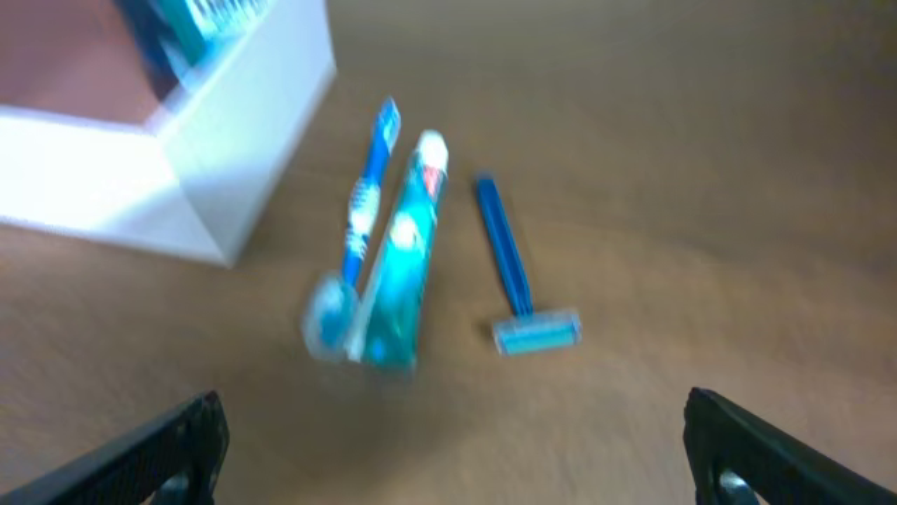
In a left-right flipped copy of this picture, which side would the blue razor near (550, 330) be on relative to the toothbrush near (328, 314), left or right?
1: left
2: right
1
If you number the objects in this photo along a horizontal line so that the toothbrush near (328, 314) gets a larger number than the blue razor near (550, 330), do you start counting from the right or left?
1: right
2: left
1
